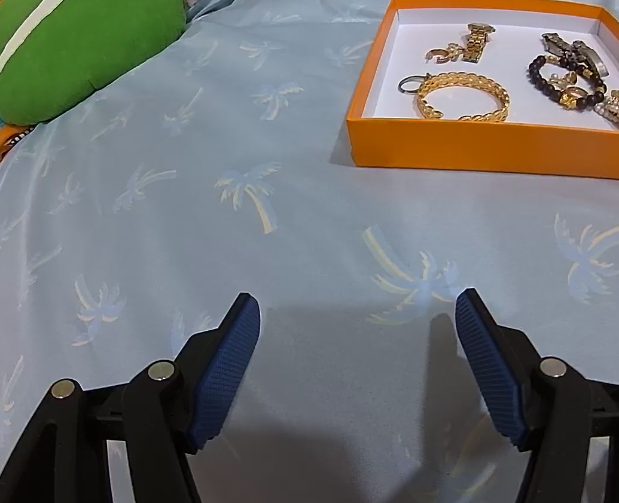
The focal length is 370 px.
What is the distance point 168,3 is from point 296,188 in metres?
0.43

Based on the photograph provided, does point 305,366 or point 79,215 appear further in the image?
point 79,215

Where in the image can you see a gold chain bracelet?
[462, 94]

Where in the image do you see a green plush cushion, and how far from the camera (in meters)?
(75, 33), 0.346 meters

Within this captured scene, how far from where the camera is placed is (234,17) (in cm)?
37.0

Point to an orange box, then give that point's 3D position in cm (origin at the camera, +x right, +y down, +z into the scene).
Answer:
(522,154), at (10.1, -4.4, 15.0)

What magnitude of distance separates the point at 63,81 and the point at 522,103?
50.4 cm

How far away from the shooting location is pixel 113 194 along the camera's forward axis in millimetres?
233

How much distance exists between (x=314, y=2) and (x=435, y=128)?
296 mm

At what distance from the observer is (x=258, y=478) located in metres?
0.11

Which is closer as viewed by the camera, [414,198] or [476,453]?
[476,453]

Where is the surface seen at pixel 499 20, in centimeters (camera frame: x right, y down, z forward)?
(16.6, -20.3, 24.8)

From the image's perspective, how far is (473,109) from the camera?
0.20 m

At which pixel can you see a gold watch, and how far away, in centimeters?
[478,42], 22.5 centimeters

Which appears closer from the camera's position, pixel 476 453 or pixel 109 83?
pixel 476 453

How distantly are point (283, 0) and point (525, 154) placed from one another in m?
0.35

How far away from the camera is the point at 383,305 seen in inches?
5.54

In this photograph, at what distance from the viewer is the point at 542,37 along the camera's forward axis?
0.23m

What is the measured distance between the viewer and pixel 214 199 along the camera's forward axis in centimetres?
20.1

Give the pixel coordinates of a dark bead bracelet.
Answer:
(540, 79)

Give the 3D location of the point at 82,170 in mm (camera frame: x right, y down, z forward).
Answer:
(-197, -60, 267)

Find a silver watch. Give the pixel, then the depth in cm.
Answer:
(579, 52), 18.9 cm

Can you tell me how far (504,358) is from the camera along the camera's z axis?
76 millimetres
